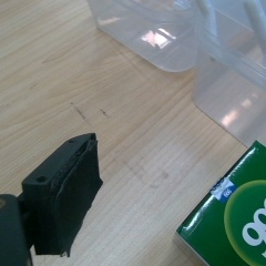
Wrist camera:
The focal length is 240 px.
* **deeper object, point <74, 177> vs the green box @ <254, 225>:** green box @ <254, 225>
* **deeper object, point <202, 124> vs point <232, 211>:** point <202, 124>
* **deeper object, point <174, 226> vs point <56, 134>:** point <56, 134>
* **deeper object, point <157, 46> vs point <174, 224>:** point <157, 46>
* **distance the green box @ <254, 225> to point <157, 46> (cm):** 24
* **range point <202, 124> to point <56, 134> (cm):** 16
